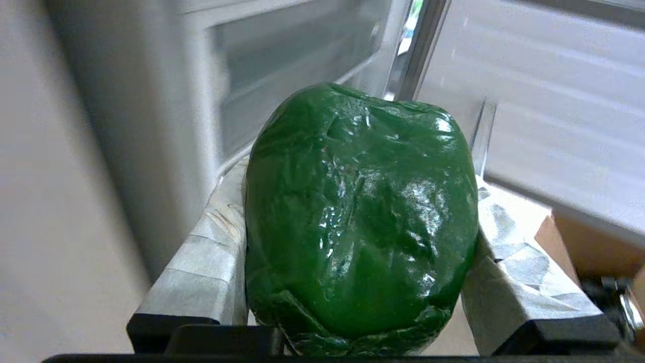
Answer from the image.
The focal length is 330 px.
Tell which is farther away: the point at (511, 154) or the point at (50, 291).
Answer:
Between the point at (511, 154) and the point at (50, 291), the one lying at greater depth is the point at (511, 154).
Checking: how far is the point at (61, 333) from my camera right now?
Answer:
Looking through the camera, the point at (61, 333) is about 25.8 cm away.
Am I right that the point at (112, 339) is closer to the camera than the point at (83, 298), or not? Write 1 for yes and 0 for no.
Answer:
0
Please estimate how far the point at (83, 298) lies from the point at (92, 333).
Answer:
The actual distance between the point at (83, 298) and the point at (92, 333) is close to 4.3 cm.
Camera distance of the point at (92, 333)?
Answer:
The point at (92, 333) is at a depth of 28.5 cm.
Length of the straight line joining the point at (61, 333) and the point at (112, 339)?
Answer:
A straight line from the point at (61, 333) to the point at (112, 339) would be 5.8 cm long.
